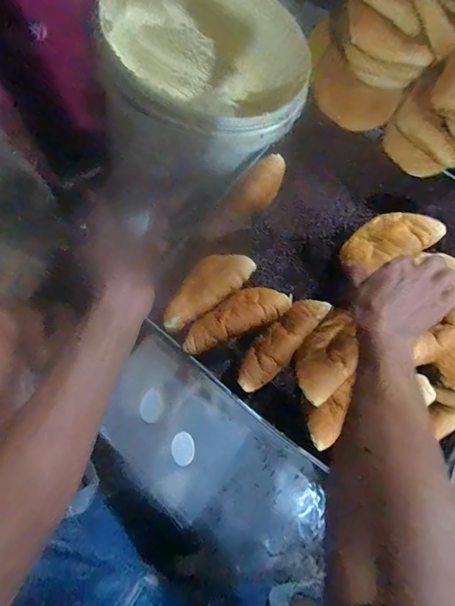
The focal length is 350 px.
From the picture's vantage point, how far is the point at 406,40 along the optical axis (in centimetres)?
48.5

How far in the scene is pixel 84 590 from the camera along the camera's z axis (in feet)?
1.138

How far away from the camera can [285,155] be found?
0.533 meters

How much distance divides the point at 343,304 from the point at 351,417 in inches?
7.58

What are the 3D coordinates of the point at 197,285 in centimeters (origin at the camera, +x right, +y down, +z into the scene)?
(-4.4, -2.5, 48.1)

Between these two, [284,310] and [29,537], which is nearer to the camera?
[29,537]

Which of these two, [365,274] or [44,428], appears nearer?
[44,428]

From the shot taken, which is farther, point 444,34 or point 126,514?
point 444,34

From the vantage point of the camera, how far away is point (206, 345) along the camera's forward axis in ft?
1.470

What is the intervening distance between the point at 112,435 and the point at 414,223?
49.4 centimetres

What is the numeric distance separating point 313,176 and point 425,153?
0.157 metres

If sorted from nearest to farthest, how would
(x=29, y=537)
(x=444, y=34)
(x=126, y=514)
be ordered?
(x=29, y=537)
(x=126, y=514)
(x=444, y=34)

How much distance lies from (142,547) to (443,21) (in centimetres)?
77.3

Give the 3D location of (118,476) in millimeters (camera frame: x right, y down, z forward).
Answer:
(-142, 224, 451)

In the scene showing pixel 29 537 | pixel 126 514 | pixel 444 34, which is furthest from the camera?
pixel 444 34

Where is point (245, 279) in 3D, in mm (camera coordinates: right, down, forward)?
(24, -32, 473)

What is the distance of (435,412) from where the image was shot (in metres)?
0.457

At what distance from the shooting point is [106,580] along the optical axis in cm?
36.7

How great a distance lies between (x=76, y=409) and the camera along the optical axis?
11.51 inches

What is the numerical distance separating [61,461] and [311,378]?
0.980 feet

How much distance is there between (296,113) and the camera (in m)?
0.493

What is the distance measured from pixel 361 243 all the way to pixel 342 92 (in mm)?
231

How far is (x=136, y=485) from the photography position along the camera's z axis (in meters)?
0.454
